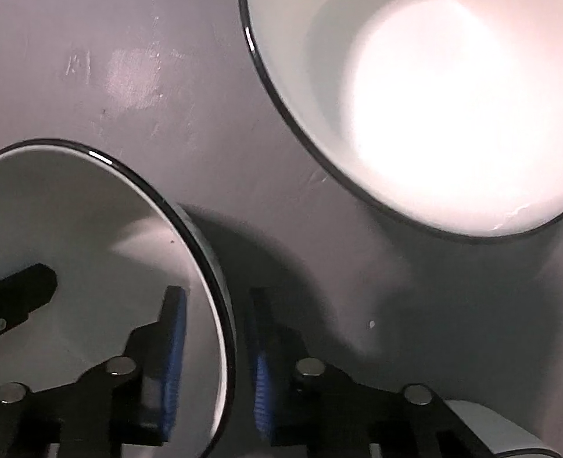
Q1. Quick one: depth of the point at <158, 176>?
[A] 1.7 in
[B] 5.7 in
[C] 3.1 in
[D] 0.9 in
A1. B

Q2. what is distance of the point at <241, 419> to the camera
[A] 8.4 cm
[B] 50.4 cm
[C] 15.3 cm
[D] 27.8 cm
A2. C

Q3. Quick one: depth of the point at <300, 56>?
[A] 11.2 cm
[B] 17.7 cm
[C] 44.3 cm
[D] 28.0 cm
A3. A

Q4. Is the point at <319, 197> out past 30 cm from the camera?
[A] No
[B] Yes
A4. A

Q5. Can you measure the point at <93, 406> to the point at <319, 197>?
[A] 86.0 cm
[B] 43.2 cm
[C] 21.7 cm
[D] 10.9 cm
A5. D

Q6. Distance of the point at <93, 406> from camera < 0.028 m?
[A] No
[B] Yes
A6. A

